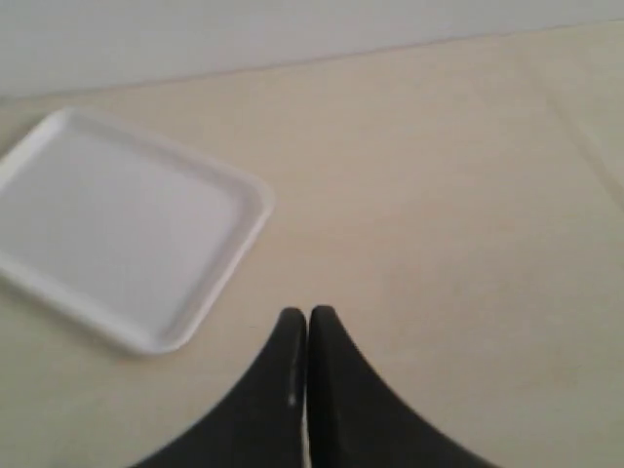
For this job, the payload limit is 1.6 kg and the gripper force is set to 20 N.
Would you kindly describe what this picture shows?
A slightly blurry view shows an empty white tray on a light wooden-looking surface, with the dark tips of a gripper at the bottom.
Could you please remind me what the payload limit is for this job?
1.6 kg
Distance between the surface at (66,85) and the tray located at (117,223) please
About 19.6 centimetres
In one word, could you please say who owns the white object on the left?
Unknown
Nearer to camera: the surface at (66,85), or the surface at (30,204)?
The surface at (30,204)
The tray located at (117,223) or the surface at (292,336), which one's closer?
The surface at (292,336)
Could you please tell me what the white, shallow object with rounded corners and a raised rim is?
A white tray
